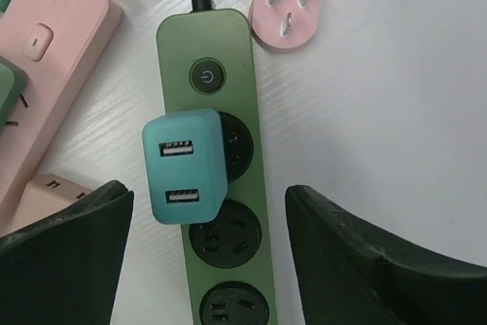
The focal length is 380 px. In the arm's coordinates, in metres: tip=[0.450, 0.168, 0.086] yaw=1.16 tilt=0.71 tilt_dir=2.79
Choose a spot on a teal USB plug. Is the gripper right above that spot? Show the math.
Teal USB plug: at (183, 142)
Spot straight below the gripper: (207, 187)
Offset right in the picture ≈ -0.009 m
Offset up in the picture ≈ 0.018 m
Picture right, in the arm's axes = (cos(yaw), sin(yaw)) = (cos(1.16), sin(1.16)) = (0.399, 0.917)
Picture up, in the arm's axes = (-sin(yaw), cos(yaw)) = (-0.917, 0.399)
Move = offset right × picture right + offset up × picture up = -0.009 × (0.399, 0.917) + 0.018 × (-0.917, 0.399) = (-0.020, -0.001) m
New position = tip + move = (0.450, 0.168) + (-0.020, -0.001) = (0.430, 0.167) m
Length of the move = √((-0.020)² + (-0.001)²) = 0.02002 m
Lined up (within 0.02 m)? 0.02002 ≥ 0.02, so no
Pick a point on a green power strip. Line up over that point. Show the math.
Green power strip: at (204, 46)
Spot straight below the gripper: (207, 187)
Offset right in the picture ≈ -0.004 m
Offset up in the picture ≈ 0.057 m
Picture right, in the arm's axes = (cos(yaw), sin(yaw)) = (cos(1.16), sin(1.16)) = (0.399, 0.917)
Picture up, in the arm's axes = (-sin(yaw), cos(yaw)) = (-0.917, 0.399)
Move = offset right × picture right + offset up × picture up = -0.004 × (0.399, 0.917) + 0.057 × (-0.917, 0.399) = (-0.054, 0.019) m
New position = tip + move = (0.450, 0.168) + (-0.054, 0.019) = (0.396, 0.187) m
Length of the move = √((-0.054)² + 0.019²) = 0.057 m
Lined up to begin with (within 0.02 m)? 0.057 ≥ 0.02, so no
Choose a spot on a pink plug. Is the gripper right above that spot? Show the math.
Pink plug: at (285, 14)
Spot straight below the gripper: (207, 187)
Offset right in the picture ≈ 0.035 m
Offset up in the picture ≈ 0.073 m
Picture right, in the arm's axes = (cos(yaw), sin(yaw)) = (cos(1.16), sin(1.16)) = (0.399, 0.917)
Picture up, in the arm's axes = (-sin(yaw), cos(yaw)) = (-0.917, 0.399)
Move = offset right × picture right + offset up × picture up = 0.035 × (0.399, 0.917) + 0.073 × (-0.917, 0.399) = (-0.053, 0.061) m
New position = tip + move = (0.450, 0.168) + (-0.053, 0.061) = (0.397, 0.229) m
Length of the move = √((-0.053)² + 0.061²) = 0.081 m
Lined up (within 0.02 m)? 0.081 ≥ 0.02, so no
